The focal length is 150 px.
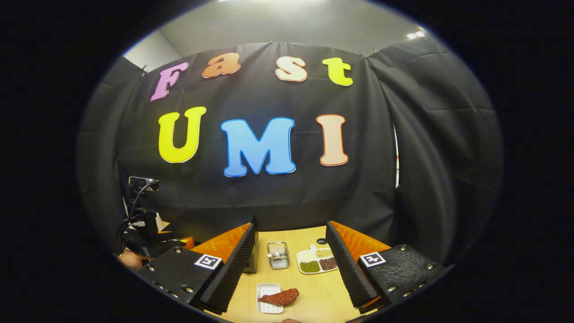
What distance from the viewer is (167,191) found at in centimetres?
56.4

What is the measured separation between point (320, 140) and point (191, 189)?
709 millimetres

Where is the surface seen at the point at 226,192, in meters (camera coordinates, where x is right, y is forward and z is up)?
(-0.292, 0.634, -0.150)

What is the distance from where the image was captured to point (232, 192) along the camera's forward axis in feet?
2.10

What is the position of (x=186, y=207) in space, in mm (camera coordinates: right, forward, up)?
(-534, 592, -257)

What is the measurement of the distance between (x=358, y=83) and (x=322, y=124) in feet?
1.53

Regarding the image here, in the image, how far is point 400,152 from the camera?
666mm

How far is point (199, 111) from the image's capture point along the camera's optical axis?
566 millimetres

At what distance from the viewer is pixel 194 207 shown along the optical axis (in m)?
0.60

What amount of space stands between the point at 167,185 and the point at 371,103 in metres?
1.30

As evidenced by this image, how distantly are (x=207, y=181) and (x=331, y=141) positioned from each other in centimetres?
65.5

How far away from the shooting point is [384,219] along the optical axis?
68.4cm

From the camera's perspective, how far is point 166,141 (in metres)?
0.53

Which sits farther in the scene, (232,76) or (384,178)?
(384,178)

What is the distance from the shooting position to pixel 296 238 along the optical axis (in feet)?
1.98

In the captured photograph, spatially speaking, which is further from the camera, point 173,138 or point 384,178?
point 384,178

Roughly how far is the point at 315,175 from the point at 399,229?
2.340 ft

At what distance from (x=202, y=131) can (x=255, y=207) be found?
0.49 m

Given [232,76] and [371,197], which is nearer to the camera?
[232,76]

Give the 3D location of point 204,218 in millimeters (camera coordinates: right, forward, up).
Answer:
(-434, 614, -318)

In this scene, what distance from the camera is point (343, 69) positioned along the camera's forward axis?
2.285 ft
